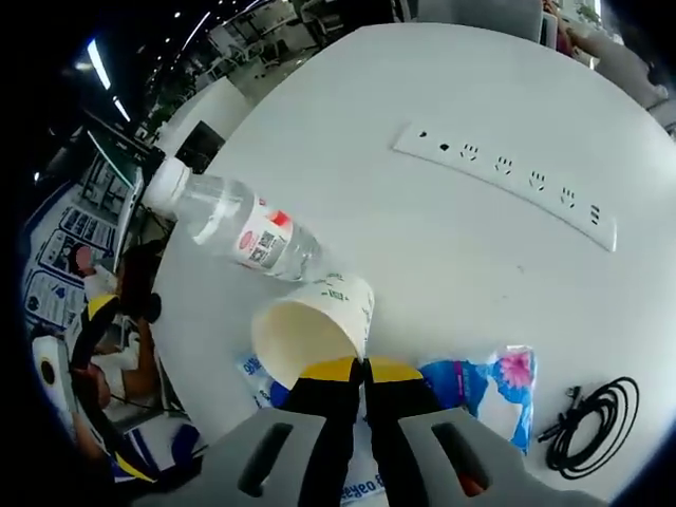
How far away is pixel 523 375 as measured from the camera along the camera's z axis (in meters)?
0.12

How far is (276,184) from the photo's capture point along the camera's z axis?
0.32 metres

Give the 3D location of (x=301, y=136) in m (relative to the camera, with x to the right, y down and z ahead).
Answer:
(-0.091, -0.206, 0.333)

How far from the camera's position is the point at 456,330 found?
178 mm

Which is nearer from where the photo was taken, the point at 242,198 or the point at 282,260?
the point at 242,198

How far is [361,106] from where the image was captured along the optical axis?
309mm

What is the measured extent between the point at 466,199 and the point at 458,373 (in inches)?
6.67

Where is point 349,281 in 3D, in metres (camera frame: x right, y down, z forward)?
(-0.004, 0.017, 0.157)

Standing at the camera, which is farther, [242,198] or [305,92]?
[305,92]

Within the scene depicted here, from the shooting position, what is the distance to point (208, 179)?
11.2 cm

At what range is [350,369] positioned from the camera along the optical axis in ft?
0.32

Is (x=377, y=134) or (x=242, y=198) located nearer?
(x=242, y=198)

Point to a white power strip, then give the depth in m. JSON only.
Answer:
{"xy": [505, 182], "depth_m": 0.197}

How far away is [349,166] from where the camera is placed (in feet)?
0.90

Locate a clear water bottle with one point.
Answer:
[235, 227]

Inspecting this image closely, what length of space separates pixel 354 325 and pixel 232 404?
27.2 centimetres

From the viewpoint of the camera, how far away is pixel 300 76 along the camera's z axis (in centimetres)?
44.6

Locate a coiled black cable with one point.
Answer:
(595, 426)

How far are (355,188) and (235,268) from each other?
206 millimetres

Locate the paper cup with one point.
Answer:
(314, 325)

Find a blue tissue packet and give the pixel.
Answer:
(488, 388)

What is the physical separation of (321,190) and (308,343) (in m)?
0.20
